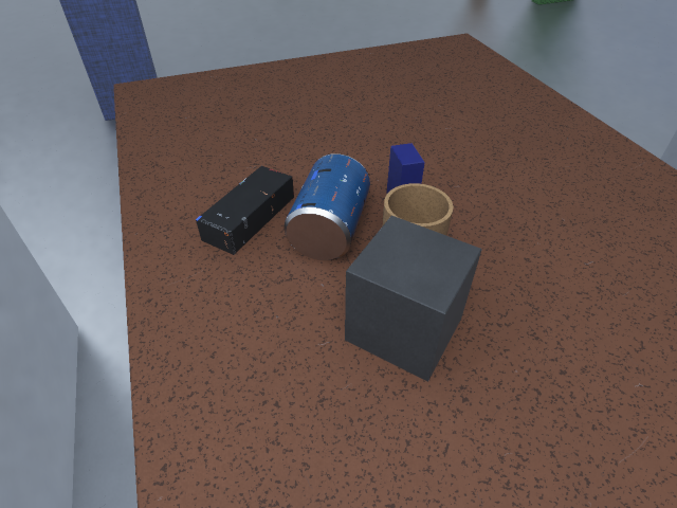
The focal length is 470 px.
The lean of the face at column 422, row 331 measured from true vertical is 0 deg.
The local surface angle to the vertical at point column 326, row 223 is 1 deg.
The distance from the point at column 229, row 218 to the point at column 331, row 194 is 122 mm.
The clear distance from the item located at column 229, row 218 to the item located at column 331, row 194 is 24 mm.
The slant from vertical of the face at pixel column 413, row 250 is 90 deg.
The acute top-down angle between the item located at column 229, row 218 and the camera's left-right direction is 60 deg.
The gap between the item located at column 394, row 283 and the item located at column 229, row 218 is 166 mm.
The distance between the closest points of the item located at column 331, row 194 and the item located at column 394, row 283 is 46 mm.
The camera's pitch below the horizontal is 44 deg.
